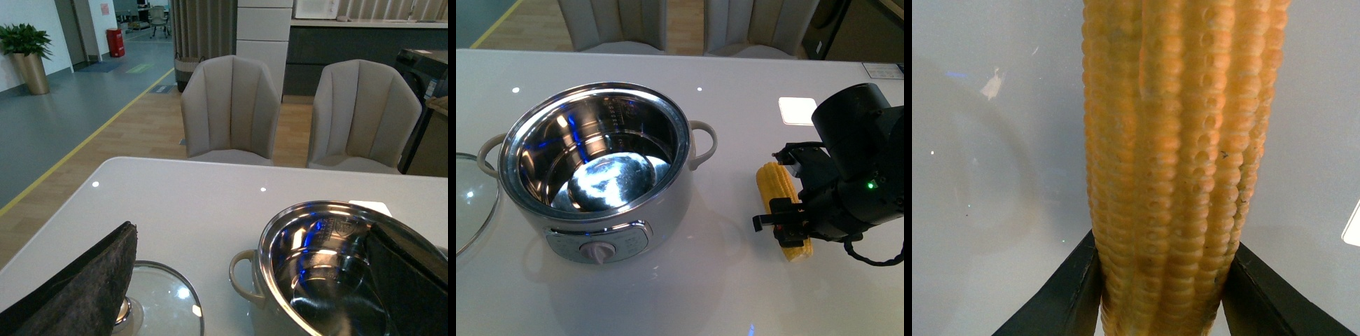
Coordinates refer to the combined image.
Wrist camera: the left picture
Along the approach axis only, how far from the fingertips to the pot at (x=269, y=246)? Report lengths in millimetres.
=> About 195 millimetres
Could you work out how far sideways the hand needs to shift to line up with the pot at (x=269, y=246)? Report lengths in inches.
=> Right by 2.1 inches
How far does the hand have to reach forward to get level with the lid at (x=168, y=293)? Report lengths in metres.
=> About 0.222 metres
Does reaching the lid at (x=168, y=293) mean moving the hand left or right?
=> Left
